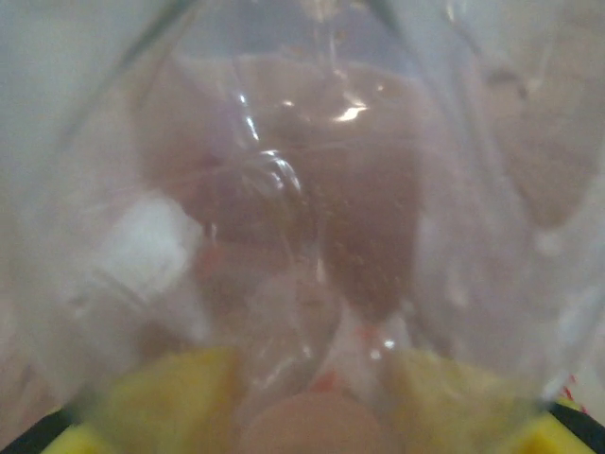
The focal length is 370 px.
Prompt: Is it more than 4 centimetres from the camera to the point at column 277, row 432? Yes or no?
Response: Yes.

